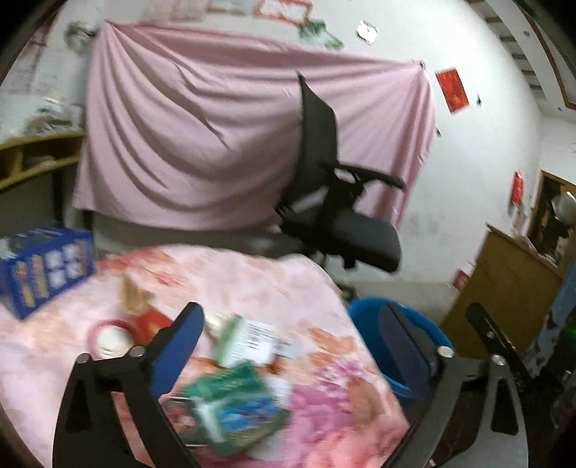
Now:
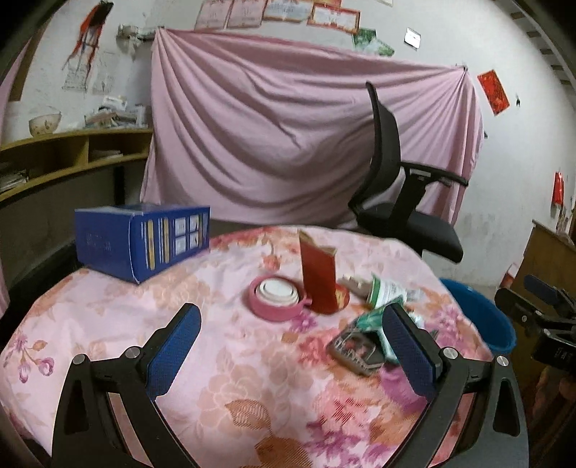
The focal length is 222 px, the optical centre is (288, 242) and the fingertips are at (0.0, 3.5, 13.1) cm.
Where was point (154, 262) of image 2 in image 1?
[33, 299]
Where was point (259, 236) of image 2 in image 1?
[132, 265]
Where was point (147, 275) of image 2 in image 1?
[27, 312]
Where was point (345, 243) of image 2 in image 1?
[226, 268]
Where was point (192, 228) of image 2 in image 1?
[69, 259]
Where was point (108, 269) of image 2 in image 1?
[5, 303]
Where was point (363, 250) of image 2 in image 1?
[247, 277]
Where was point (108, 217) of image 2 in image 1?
out of view
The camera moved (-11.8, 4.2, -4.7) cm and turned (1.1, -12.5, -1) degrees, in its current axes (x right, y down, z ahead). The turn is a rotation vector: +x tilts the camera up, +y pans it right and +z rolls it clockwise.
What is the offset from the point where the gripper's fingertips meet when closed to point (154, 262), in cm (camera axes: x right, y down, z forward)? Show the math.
In image 1: (33, 299)
Lens distortion: too large to triangulate
Depth by eye ≈ 22.0 cm
Right of the camera ≈ -15.4 cm
Down from the camera ≈ 2.3 cm
From the fingertips = (right, down, depth) - fingertips = (-15.4, 2.3, 22.0) - (0.0, 3.5, 13.1) = (-15.4, -1.2, 8.9) cm
Would the fingertips close on that exact spot? no
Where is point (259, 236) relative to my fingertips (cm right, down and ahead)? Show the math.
In image 1: (132, 265)
Lens distortion: too large to triangulate
Depth by eye ≈ 36.0 cm
Right of the camera = (x - centre x) · depth / focal length = (259 - 288) · 36.0 / 222 = -4.7 cm
Down from the camera = (y - centre y) · depth / focal length = (236 - 242) · 36.0 / 222 = -1.0 cm
From the fingertips = (right, down, depth) - fingertips = (-4.7, -1.0, 36.0) - (0.0, 3.5, 13.1) = (-4.7, -4.5, 22.9) cm
Would the fingertips close on that exact spot? no
